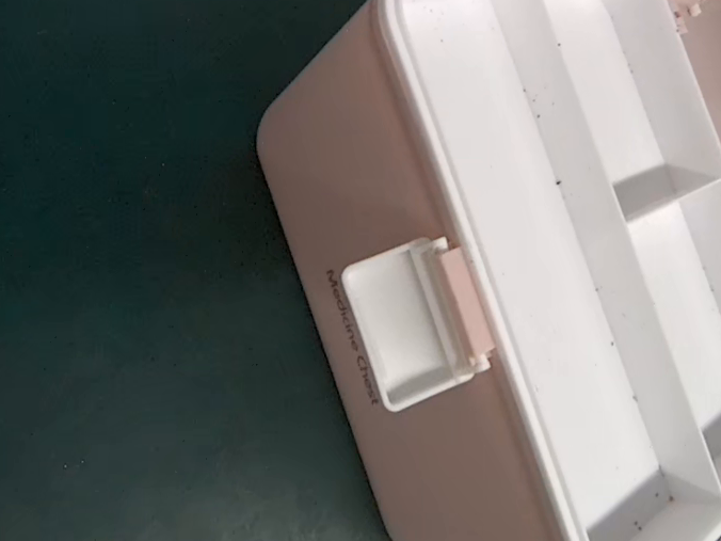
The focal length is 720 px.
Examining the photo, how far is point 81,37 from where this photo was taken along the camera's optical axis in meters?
0.31

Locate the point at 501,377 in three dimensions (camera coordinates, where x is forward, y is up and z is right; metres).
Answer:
(0.217, -0.030, 0.044)

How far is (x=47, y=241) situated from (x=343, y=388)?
13.2 cm

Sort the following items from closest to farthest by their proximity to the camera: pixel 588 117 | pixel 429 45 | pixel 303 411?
pixel 429 45
pixel 588 117
pixel 303 411

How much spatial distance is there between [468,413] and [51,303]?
0.16 m

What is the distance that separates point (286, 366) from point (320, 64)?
12.7 centimetres

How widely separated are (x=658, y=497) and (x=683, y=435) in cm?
2.5

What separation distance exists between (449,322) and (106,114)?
0.18m

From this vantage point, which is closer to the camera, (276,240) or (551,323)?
(551,323)

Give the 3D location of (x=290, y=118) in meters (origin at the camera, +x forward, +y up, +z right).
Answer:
(0.290, 0.058, -0.027)

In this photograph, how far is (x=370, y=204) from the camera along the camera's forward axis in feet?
0.83

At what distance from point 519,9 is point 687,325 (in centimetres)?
14.0

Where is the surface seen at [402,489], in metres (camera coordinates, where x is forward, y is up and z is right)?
(0.303, -0.084, 0.019)

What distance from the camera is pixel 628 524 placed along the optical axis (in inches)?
10.26

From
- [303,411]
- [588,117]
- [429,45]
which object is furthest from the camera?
[303,411]

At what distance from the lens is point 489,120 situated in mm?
263

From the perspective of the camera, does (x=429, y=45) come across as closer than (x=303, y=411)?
Yes

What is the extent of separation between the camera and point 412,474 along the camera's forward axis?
0.29 meters

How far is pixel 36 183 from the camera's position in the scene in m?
0.29

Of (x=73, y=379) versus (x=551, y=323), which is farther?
(x=73, y=379)

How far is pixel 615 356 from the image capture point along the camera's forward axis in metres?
0.27

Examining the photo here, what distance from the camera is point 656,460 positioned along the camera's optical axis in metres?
0.27

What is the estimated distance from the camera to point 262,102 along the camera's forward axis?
0.34 metres
